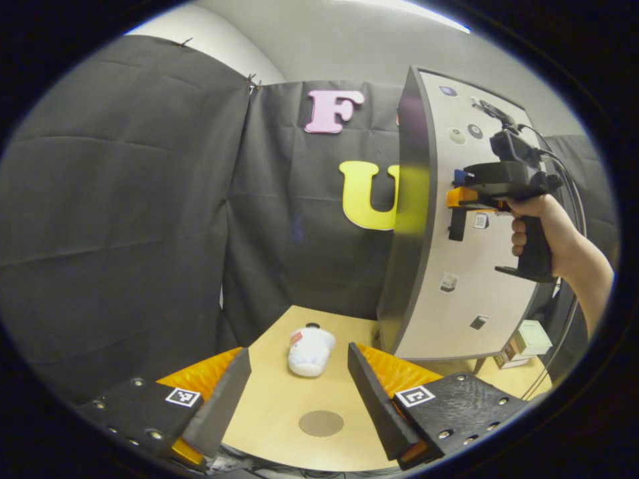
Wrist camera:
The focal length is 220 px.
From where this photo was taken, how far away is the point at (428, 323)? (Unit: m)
Approx. 0.422m
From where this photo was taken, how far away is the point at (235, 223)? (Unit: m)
Approx. 1.142m
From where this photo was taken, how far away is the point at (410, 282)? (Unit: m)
Approx. 0.454m
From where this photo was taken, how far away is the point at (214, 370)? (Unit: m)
Approx. 0.097m
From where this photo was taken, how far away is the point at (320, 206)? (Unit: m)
Approx. 1.021m
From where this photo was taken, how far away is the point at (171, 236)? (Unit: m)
Approx. 0.788m
